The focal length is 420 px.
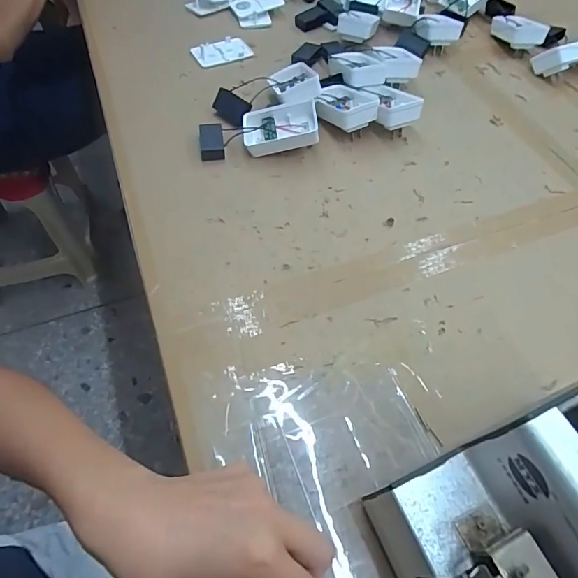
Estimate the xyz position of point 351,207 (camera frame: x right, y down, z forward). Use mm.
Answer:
(72, -94, 476)

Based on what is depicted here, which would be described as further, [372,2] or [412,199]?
[372,2]

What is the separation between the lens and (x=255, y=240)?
44.2 centimetres

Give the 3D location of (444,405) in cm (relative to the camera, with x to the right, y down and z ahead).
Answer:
(13.1, 9.6, 37.2)

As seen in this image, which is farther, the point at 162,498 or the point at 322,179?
the point at 322,179

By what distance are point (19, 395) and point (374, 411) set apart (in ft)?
0.93

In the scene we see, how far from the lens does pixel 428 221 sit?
0.47 m

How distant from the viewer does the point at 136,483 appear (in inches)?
10.85

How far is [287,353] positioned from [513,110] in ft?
1.64

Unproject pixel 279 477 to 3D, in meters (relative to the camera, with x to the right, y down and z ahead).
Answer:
(-0.007, 0.140, 0.335)

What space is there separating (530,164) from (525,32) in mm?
274

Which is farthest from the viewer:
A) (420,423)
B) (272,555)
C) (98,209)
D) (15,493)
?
(98,209)

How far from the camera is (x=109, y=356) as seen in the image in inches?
44.74

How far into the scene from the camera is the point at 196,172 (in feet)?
1.62

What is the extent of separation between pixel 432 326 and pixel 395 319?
0.03 metres

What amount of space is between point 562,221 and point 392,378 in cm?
29.7

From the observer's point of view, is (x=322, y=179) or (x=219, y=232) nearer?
(x=219, y=232)

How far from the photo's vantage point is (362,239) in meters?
0.45

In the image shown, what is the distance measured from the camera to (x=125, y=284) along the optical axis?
1221mm

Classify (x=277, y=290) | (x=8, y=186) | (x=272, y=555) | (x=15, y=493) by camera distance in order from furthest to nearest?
(x=15, y=493)
(x=8, y=186)
(x=277, y=290)
(x=272, y=555)

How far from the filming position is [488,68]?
0.65 meters

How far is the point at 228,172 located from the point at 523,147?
38.8 cm

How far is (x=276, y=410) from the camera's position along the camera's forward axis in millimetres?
357
